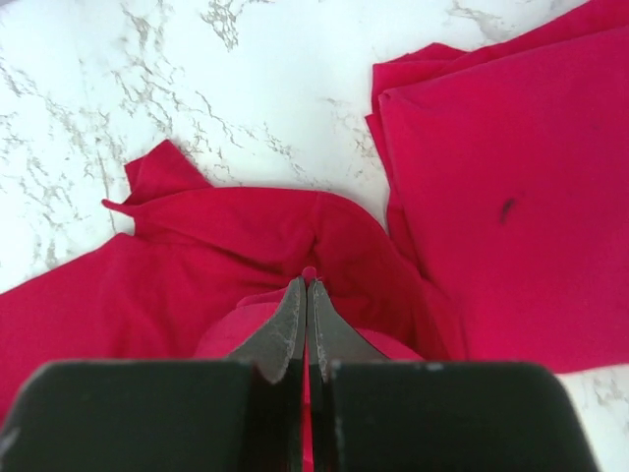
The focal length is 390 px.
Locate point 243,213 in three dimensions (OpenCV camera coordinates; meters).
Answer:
(-0.056, -0.019, 0.310)

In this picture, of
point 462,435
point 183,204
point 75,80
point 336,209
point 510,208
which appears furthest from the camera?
point 75,80

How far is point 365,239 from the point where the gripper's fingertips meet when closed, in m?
0.141

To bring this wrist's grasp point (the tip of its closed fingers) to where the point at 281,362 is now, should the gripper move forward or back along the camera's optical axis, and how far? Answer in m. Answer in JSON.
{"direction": "back", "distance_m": 0.074}

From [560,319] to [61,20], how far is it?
19.86 inches

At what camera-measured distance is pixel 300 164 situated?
316mm

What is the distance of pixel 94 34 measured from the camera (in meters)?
0.367

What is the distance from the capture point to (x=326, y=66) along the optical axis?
317 millimetres

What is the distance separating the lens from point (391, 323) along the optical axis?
0.280m

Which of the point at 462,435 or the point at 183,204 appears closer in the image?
the point at 462,435

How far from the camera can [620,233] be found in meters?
0.239

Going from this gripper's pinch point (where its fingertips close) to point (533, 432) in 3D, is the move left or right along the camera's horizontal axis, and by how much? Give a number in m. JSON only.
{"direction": "right", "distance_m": 0.019}

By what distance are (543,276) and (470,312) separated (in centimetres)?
5.1

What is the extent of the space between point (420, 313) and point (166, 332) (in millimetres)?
209

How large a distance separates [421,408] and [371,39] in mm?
332

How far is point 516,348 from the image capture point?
24.7 cm

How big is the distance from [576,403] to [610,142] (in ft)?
0.583

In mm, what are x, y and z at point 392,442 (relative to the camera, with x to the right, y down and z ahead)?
(6, 16, 30)

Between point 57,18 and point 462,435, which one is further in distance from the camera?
point 57,18

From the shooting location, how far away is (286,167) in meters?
0.318

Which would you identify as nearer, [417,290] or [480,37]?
[417,290]

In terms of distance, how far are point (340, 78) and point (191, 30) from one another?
0.148 metres

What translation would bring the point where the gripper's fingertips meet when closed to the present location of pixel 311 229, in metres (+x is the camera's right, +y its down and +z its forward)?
(0.001, -0.026, 0.151)

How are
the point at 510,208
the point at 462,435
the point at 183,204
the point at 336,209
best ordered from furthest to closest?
the point at 183,204 → the point at 336,209 → the point at 510,208 → the point at 462,435

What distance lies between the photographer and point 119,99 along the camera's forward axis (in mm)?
356

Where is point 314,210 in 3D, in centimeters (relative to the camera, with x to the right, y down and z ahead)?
(0.1, -2.0, 29.9)

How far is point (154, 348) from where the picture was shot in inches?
12.78
